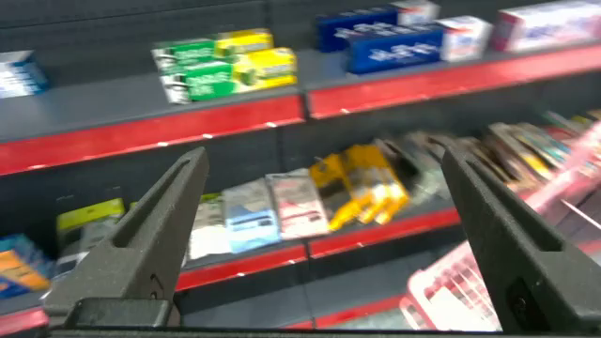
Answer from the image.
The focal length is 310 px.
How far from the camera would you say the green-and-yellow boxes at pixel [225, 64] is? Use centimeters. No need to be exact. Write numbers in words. Forty-four centimetres
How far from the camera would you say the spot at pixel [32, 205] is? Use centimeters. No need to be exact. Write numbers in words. Eighty-two centimetres
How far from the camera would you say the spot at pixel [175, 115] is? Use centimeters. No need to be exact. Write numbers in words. Forty-four centimetres
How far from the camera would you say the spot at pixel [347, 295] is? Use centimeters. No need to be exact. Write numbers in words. One hundred six centimetres
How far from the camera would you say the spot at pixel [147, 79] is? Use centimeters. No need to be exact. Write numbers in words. Fifty-two centimetres
